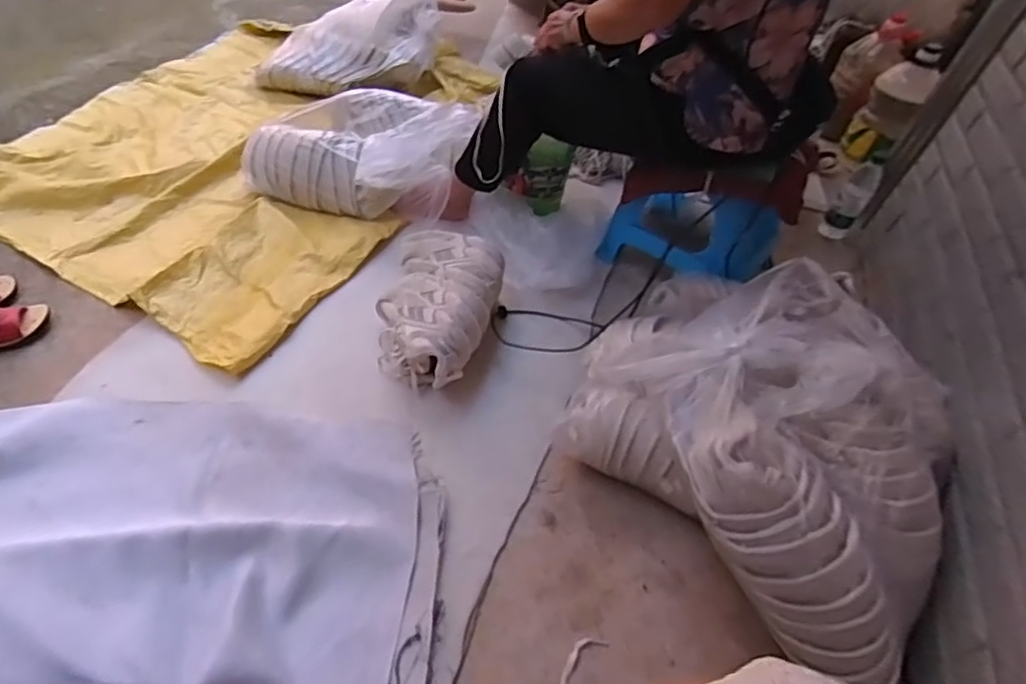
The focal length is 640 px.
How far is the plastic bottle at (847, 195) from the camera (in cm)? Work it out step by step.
Edge pixels: (875, 161), (825, 237)
Physical size ≈ 22.3 cm
Apparent size = √((875 − 825)² + (237 − 161)²) = 91 px
Distance = focal length × physical size / apparent size = 640 × 22.3 / 91 = 156.8 cm
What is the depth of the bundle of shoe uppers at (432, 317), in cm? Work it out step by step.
Edge pixels: (470, 234), (403, 380)
Physical size ≈ 30.0 cm
Apparent size = √((470 − 403)² + (380 − 234)²) = 161 px
Distance = focal length × physical size / apparent size = 640 × 30.0 / 161 = 119.3 cm
